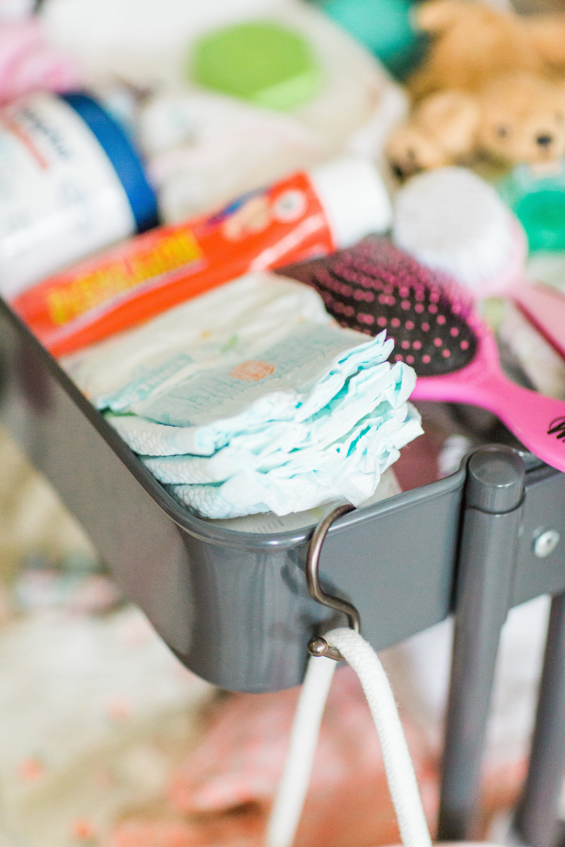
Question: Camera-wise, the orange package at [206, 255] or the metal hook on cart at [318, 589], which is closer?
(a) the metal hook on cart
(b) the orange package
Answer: (a) the metal hook on cart

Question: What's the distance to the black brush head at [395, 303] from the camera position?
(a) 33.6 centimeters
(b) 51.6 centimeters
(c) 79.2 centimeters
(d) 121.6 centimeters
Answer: (b) 51.6 centimeters

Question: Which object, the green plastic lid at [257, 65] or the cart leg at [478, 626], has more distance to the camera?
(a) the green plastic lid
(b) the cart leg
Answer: (a) the green plastic lid

